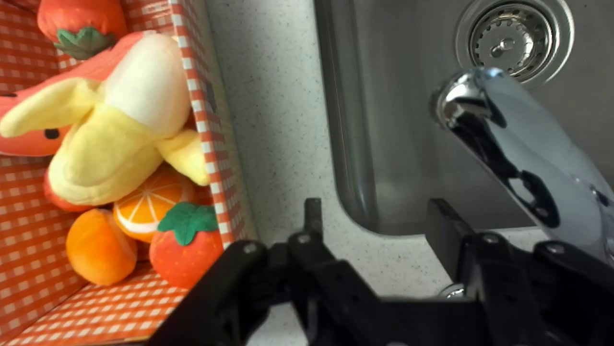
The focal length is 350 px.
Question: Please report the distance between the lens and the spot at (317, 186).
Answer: 27.3cm

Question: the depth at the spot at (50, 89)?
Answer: 19.5cm

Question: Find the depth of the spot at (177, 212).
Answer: 22.2cm

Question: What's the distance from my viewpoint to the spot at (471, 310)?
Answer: 9.3cm

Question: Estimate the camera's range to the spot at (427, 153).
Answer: 40.1cm

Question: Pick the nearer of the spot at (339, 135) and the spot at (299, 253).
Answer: the spot at (299, 253)

